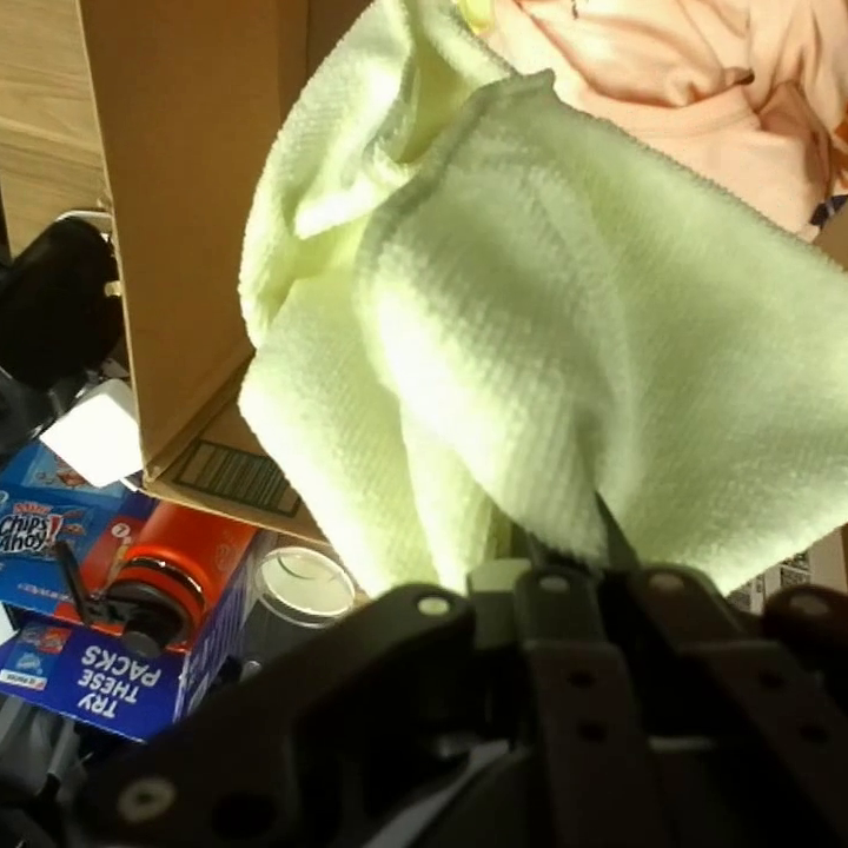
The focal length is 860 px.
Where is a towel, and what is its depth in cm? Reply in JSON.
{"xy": [549, 333], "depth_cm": 16.0}
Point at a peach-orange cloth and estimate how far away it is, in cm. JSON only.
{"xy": [743, 84], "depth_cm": 49.1}
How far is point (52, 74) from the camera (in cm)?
64.6
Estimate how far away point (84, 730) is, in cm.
198.9
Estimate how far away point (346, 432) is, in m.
0.176
